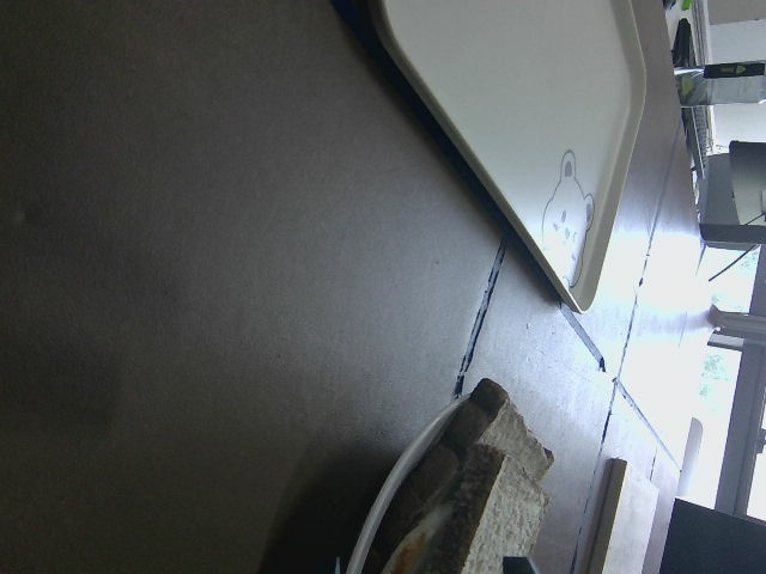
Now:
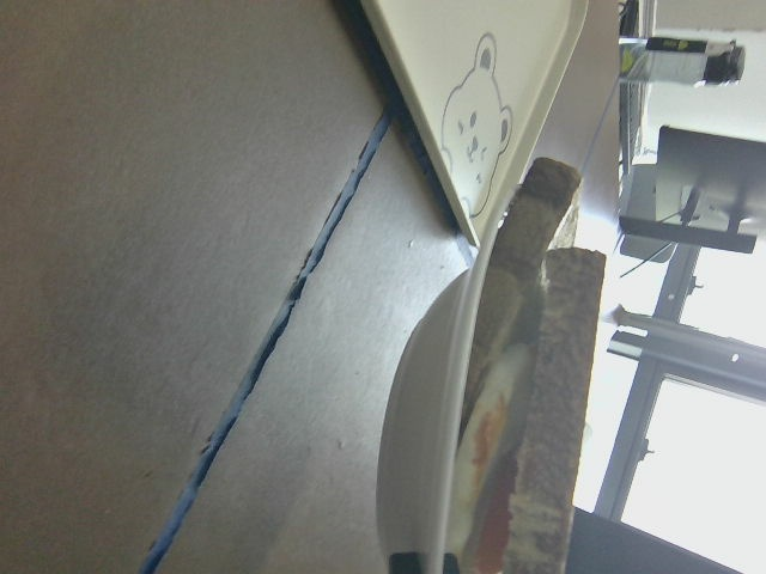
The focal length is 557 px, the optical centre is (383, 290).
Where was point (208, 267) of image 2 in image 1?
[410, 387]
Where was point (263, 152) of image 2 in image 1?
[434, 303]
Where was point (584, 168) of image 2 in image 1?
[661, 203]
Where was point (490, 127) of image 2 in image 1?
[577, 215]
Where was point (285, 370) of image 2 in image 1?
hidden
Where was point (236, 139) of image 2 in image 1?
[420, 302]
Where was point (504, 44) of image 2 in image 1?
[581, 151]
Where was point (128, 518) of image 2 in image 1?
out of view
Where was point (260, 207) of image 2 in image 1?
[434, 338]
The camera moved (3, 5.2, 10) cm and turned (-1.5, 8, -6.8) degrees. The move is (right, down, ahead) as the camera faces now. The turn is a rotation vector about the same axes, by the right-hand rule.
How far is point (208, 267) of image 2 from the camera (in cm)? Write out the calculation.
Same point in image 1: (410, 387)
Lens distortion: small
Without the rotation = (410, 387) rotated by (1.5, -8, 6.8) degrees = (321, 370)
Shift in x = 321 - 208 = 113 px
Pixels from centre = 321 - 383 = -62 px
Depth = (focal length * move right - pixels from centre * move ahead) / shift = (557 * 3 - (-62) * 10) / 113 = (1671 - (-620)) / 113 = 2291 / 113 = 20.3 cm
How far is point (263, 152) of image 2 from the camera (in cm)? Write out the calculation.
Same point in image 1: (434, 303)
Lens distortion: small
Without the rotation = (434, 303) rotated by (1.5, -8, 6.8) degrees = (355, 290)
Shift in y = 290 - 152 = 138 px
Pixels from centre = 290 - 290 = 0 px
Depth = (focal length * move down - pixels from centre * move ahead) / shift = (557 * 5.2 - 0 * 10) / 138 = (2896.4 - 0) / 138 = 2896.4 / 138 = 21.0 cm
